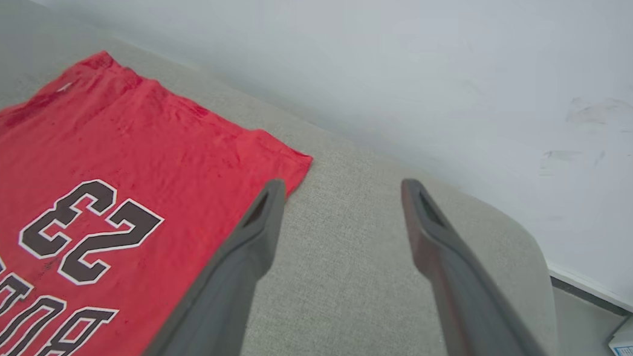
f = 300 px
quick check: the pale wall at [439, 47] or the spot at [463, 176] closer to cam?
the pale wall at [439, 47]
More than 0.1 m between the camera and the spot at [106, 202]? True or false?
true
Which one's nearer, the spot at [259, 180] or the spot at [448, 57]?
the spot at [259, 180]
Hey, which is nearer the camera, the spot at [445, 230] or the spot at [575, 19]?
the spot at [445, 230]
